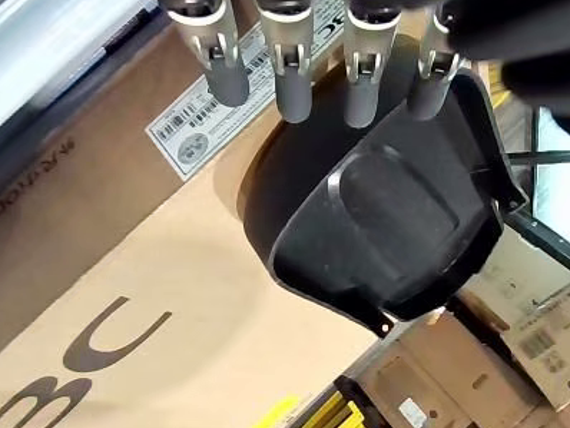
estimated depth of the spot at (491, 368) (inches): 59.9
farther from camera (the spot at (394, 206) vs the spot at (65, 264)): spot at (394, 206)
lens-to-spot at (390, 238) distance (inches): 13.5
